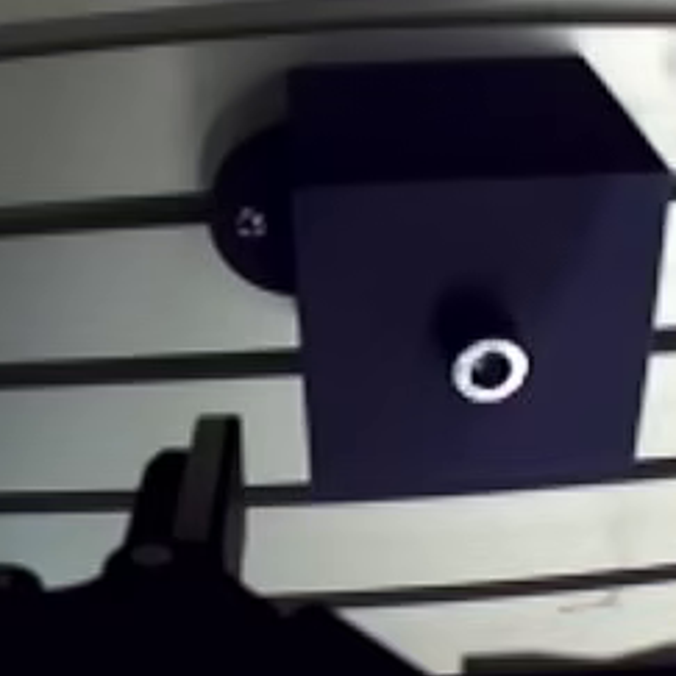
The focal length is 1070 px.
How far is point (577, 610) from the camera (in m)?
0.363
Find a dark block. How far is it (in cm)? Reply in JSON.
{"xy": [482, 173], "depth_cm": 20.2}
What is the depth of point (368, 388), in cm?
22.2
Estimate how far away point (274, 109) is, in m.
0.263
